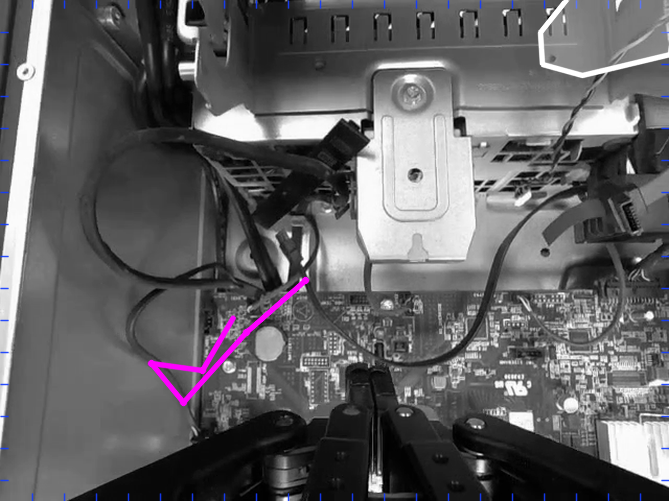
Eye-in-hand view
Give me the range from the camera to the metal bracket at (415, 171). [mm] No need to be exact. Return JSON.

{"result_mm": 175}

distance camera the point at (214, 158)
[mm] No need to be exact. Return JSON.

{"result_mm": 194}

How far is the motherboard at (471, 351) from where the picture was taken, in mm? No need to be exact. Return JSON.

{"result_mm": 241}

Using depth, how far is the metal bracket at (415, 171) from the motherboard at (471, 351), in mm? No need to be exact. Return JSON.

{"result_mm": 122}

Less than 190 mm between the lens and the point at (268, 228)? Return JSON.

{"result": false}

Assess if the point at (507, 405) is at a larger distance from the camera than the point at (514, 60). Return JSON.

{"result": true}

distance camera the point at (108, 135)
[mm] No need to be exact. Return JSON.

{"result_mm": 158}

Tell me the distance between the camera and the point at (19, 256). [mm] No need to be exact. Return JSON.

{"result_mm": 105}

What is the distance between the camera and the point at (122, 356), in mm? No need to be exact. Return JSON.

{"result_mm": 170}

